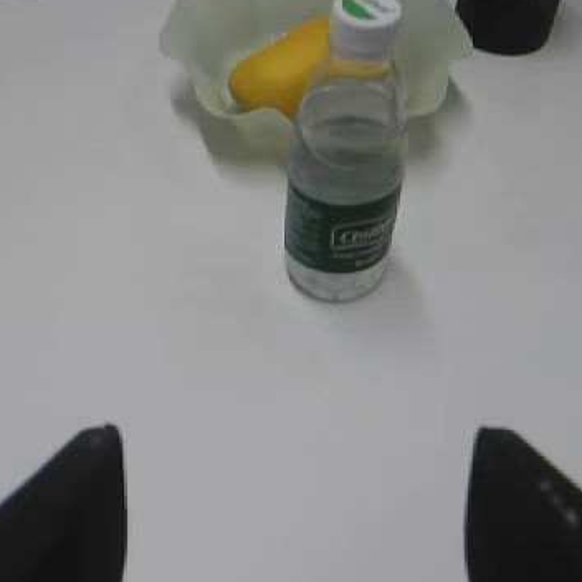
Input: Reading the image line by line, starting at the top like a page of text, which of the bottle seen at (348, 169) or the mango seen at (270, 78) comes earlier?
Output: the mango
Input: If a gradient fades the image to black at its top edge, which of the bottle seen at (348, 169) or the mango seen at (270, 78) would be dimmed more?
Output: the mango
